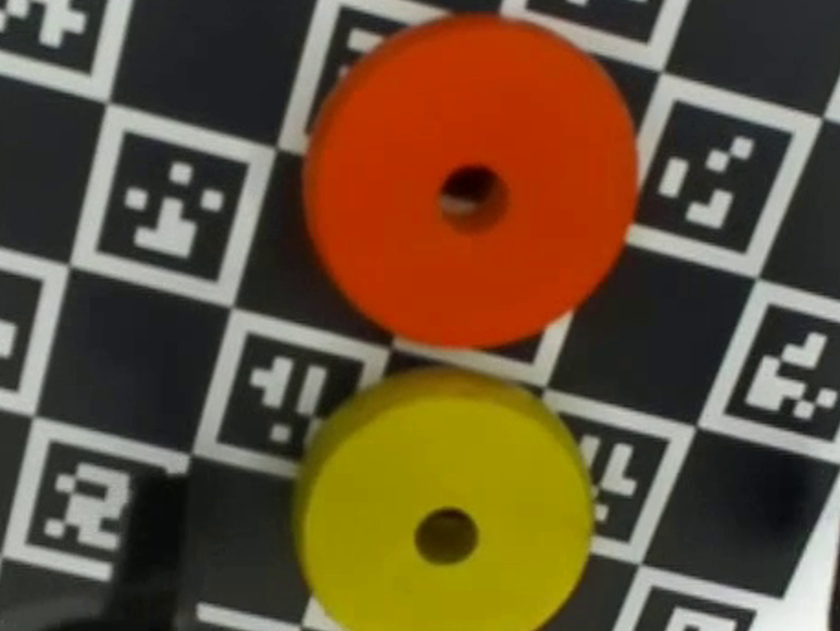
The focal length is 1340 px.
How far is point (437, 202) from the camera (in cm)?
14.9
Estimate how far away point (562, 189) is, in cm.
14.8
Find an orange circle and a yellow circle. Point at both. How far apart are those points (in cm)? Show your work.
Orange circle: pixel (404, 142), depth ≈ 14.6 cm
Yellow circle: pixel (378, 472), depth ≈ 15.9 cm
Offset in the image plane ≈ 3.7 cm
Depth offset = 15.9 - 14.6 = 1.3 cm
Straight-line distance = √(offset in the image plane² + depth offset²) = √(3.7² + 1.3²) = 3.9 cm
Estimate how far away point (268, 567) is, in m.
0.17
